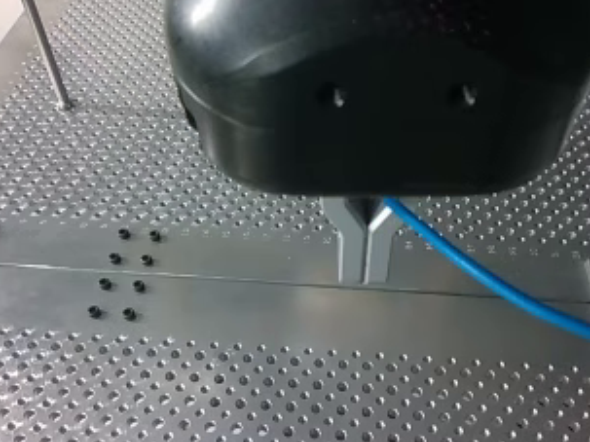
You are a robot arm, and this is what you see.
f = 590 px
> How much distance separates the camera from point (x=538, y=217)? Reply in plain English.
Along the camera's viewing axis, point (x=538, y=217) is 59.3 cm out.
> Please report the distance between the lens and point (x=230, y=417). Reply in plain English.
The estimated depth of point (x=230, y=417) from the camera is 45.7 cm.
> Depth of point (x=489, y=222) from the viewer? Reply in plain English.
Point (x=489, y=222) appears at a camera distance of 58.9 cm.
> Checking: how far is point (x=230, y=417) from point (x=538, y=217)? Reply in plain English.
The 3D distance between point (x=230, y=417) and point (x=538, y=217) comes to 36.3 cm.
